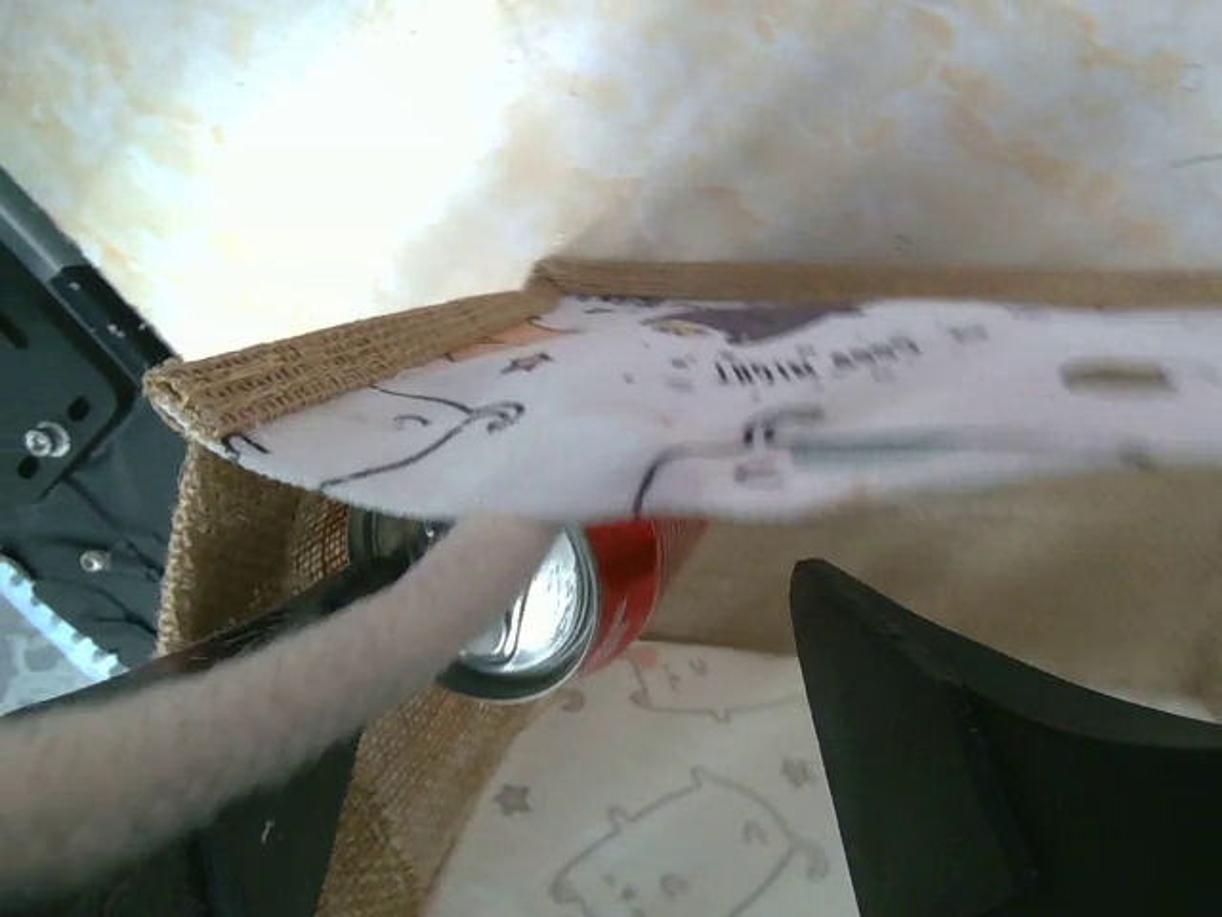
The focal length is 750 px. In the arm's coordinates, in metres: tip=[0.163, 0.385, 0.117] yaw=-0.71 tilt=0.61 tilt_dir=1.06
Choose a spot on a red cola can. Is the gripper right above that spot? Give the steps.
Red cola can: at (520, 654)
Where the gripper would land: (592, 566)
Offset right in the picture ≈ -0.014 m
Offset up in the picture ≈ -0.017 m
Picture right, in the arm's axes = (cos(yaw), sin(yaw)) = (cos(-0.71), sin(-0.71)) = (0.758, -0.652)
Picture up, in the arm's axes = (-sin(yaw), cos(yaw)) = (0.652, 0.758)
Move = offset right · picture right + offset up · picture up = -0.014 · (0.758, -0.652) + (-0.017) · (0.652, 0.758) = (-0.022, -0.004) m
New position = tip + move = (0.163, 0.385) + (-0.022, -0.004) = (0.141, 0.381) m
Distance to move = √((-0.022)² + (-0.004)²) = 0.022 m
Lined up (within 0.02 m)? 0.022 ≥ 0.02, so no
